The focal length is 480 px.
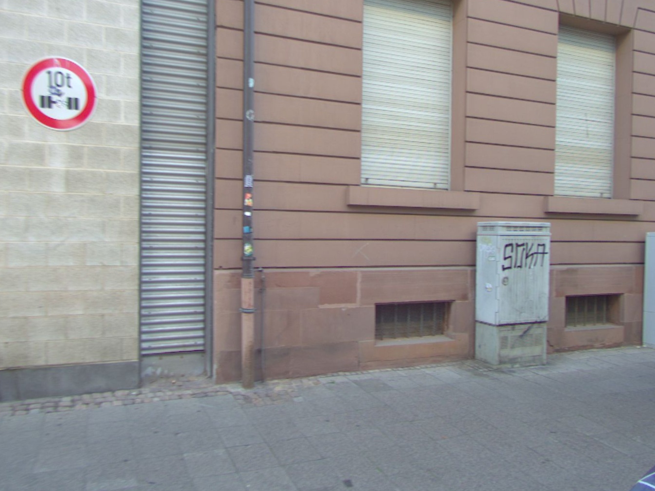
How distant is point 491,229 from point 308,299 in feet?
7.25

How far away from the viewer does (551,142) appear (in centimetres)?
620

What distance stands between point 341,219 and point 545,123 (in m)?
2.92

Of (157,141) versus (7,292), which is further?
(157,141)

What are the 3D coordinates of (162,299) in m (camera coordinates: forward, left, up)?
(4.41, 1.56, -0.49)

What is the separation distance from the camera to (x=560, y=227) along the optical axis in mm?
6265

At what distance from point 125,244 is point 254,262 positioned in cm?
116

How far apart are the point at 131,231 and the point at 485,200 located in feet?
12.9

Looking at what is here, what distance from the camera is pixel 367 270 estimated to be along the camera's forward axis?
16.6 feet

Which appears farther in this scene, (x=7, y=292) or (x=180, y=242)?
(x=180, y=242)

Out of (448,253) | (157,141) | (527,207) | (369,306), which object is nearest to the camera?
(157,141)

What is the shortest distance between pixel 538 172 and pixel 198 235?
4118mm

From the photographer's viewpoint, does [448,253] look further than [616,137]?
No

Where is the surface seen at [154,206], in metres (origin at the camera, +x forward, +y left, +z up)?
(4.36, 1.62, 0.36)

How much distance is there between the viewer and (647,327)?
6.92m

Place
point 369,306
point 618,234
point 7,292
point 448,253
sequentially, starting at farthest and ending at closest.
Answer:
1. point 618,234
2. point 448,253
3. point 369,306
4. point 7,292

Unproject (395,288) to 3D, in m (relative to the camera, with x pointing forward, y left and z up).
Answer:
(5.21, -0.69, -0.44)

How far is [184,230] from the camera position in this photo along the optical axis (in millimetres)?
4437

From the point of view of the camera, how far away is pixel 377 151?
5.41 meters

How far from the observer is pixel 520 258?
5.46m

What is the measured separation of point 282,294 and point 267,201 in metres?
0.87

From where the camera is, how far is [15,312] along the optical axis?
3.66m

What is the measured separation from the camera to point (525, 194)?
19.8 ft
